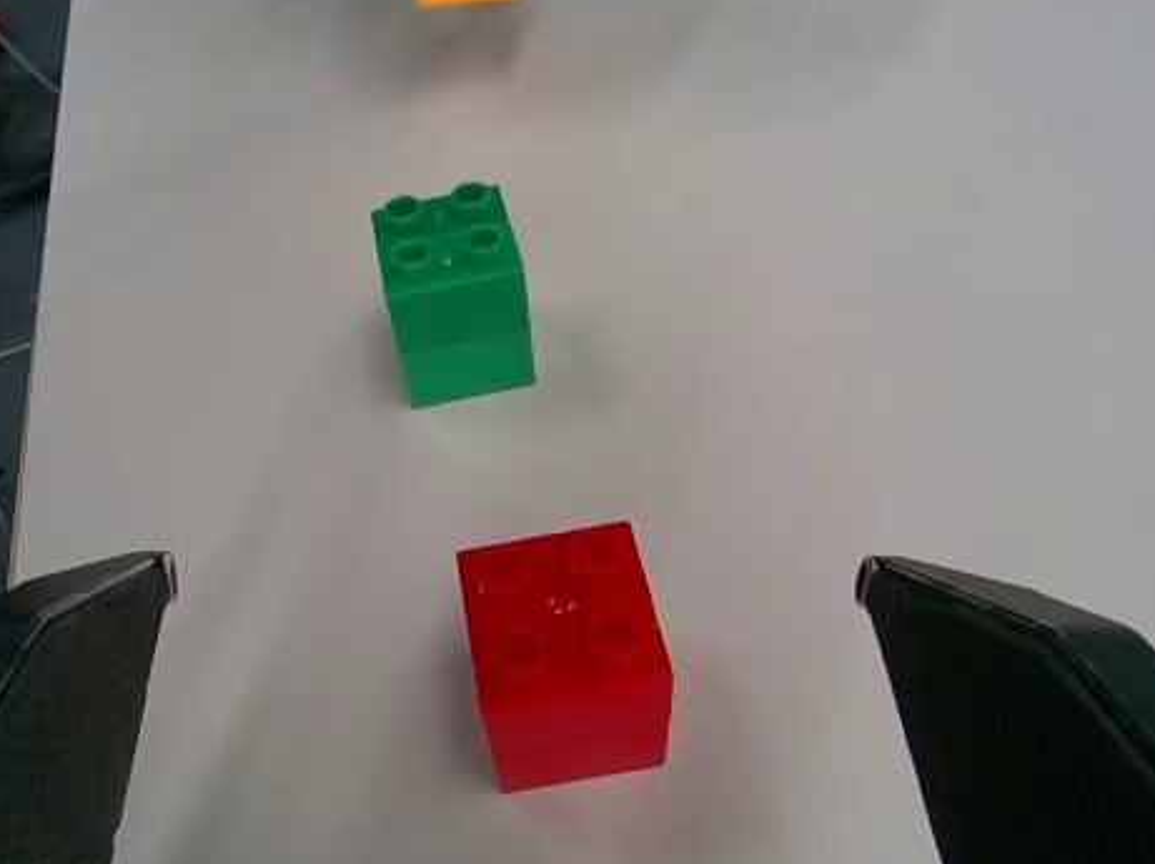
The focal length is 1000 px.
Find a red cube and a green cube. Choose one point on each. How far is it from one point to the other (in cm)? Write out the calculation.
Red cube: at (567, 649), depth ≈ 14.7 cm
Green cube: at (447, 249), depth ≈ 20.6 cm
Difference across the image ≈ 7.6 cm
Depth difference = 20.6 - 14.7 = 5.9 cm
Total distance = √(difference across the image² + depth difference²) = √(7.6² + 5.9²) = 9.6 cm
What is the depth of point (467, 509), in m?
0.214
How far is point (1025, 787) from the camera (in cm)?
7.4
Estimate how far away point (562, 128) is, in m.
0.289
